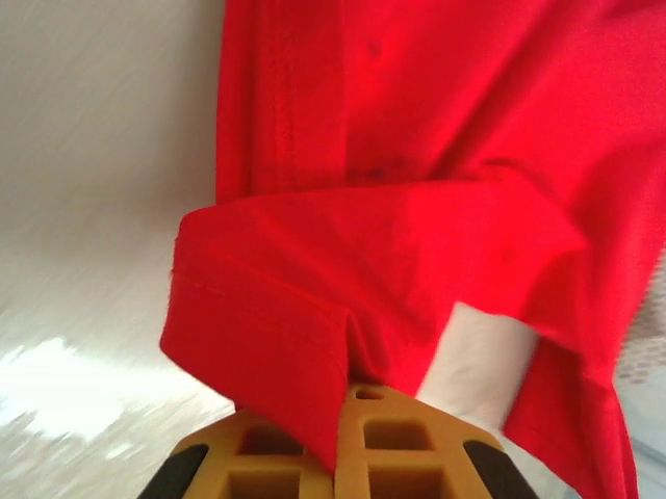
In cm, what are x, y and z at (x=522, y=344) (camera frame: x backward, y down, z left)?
(-33.2, 8.0, -16.0)

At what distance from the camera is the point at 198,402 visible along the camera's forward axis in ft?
0.477

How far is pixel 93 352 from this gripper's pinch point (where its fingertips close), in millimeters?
73

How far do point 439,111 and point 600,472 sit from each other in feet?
1.057

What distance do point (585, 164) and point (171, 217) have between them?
0.255 m

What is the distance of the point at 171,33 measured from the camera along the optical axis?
106 mm

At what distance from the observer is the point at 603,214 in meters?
0.273

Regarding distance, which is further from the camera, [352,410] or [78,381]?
[78,381]

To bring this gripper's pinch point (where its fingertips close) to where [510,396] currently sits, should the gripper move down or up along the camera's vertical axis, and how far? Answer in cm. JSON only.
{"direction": "down", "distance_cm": 9.6}

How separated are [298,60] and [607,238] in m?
0.261

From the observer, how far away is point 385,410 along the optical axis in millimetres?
74

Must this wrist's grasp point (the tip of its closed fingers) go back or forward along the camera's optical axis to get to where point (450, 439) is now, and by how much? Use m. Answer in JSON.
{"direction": "back", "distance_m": 0.030}

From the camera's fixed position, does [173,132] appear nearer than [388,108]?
Yes

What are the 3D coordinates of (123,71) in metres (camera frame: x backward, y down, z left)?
(-0.101, -0.044, 0.052)

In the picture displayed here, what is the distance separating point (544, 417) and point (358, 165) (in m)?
0.310

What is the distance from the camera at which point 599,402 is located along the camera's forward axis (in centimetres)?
30.9

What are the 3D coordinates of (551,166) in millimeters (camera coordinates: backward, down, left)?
(-240, -48, -132)

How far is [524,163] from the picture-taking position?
224mm

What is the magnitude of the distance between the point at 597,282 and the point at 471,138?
173 millimetres

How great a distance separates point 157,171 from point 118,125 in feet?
0.050

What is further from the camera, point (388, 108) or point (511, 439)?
point (511, 439)

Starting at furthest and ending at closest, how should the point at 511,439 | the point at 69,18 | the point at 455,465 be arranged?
1. the point at 511,439
2. the point at 69,18
3. the point at 455,465

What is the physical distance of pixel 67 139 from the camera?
9.8cm

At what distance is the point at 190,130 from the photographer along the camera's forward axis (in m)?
0.116

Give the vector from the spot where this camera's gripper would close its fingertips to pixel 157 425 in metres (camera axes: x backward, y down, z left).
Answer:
(-0.044, 0.027, 0.059)

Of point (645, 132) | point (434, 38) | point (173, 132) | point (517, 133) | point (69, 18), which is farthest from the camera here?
point (645, 132)

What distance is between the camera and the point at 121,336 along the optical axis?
12.1 centimetres
